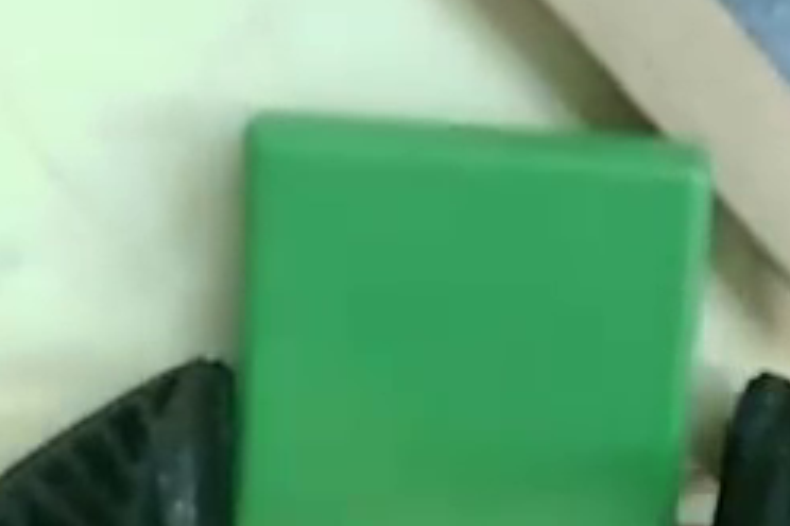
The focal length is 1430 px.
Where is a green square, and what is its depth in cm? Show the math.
Position in the image: (469, 298)
Edges: (247, 339), (689, 366)
Size in pixels = √((689 − 247)² + (366 − 339)²) = 443 px
True size ≈ 3.3 cm
Distance = focal length × true size ÷ size in pixels = 1430 × 3.3 ÷ 443 = 10.7 cm
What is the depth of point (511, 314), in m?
0.108
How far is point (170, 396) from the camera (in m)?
0.111
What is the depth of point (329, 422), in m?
0.110
